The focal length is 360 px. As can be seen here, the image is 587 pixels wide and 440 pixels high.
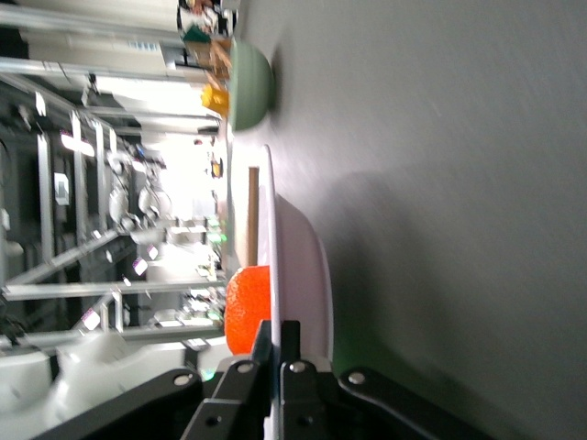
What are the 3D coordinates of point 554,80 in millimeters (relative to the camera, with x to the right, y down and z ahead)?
(69, -38, 93)

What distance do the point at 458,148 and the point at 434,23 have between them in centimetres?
5.6

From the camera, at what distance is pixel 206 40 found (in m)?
1.074

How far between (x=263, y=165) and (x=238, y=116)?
297 mm

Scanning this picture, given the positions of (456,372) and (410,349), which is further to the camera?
(410,349)

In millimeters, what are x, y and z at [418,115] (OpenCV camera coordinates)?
(53, -46, 154)

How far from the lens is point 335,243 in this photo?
0.253m

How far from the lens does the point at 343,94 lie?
0.791 ft

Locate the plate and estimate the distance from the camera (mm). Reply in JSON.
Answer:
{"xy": [297, 266], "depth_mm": 177}

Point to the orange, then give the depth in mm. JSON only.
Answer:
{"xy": [245, 308], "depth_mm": 201}

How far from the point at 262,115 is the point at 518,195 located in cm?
45.1

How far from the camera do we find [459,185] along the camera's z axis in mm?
129

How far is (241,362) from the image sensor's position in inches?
4.75

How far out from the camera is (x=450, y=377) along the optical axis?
0.133 meters

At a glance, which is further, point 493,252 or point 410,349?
point 410,349

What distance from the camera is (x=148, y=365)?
2.439ft

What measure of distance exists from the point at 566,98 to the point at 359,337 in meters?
0.161

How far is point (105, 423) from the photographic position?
0.091 metres
